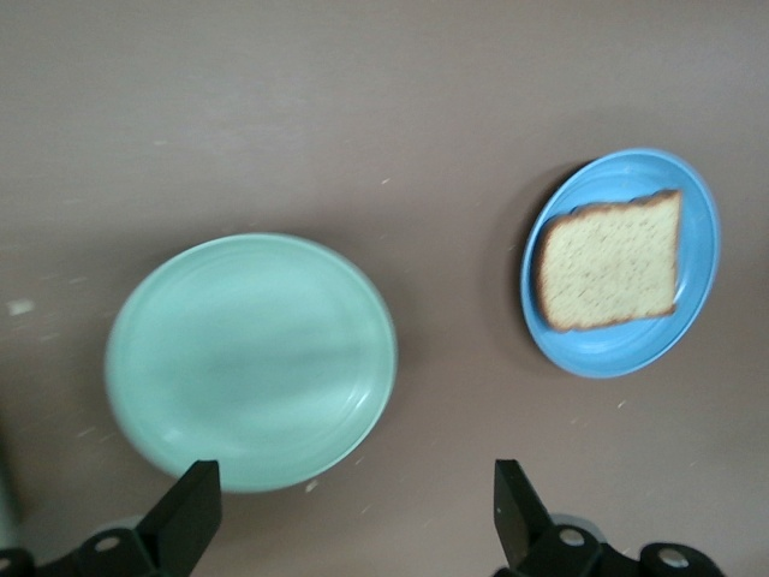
Question: After a vertical flip (top swapped with bottom), which half of the image would the blue plate at pixel (626, 174) be in, left or right?
Answer: right

Question: Does hugging the right side of the frame give more or less clearance from the blue plate at pixel (626, 174) than hugging the left side?
Answer: less

